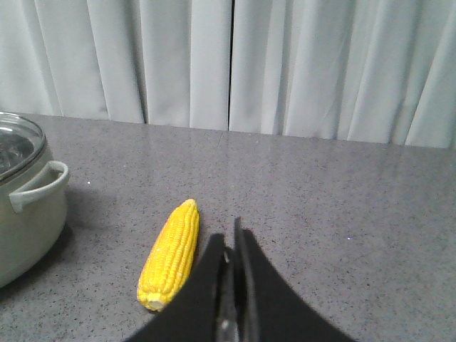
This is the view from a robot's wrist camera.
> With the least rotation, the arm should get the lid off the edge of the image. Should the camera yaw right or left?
right
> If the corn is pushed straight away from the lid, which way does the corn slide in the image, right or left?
right
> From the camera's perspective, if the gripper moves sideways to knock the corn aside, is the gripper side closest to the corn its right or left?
left
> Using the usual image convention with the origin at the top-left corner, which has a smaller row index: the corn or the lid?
the lid
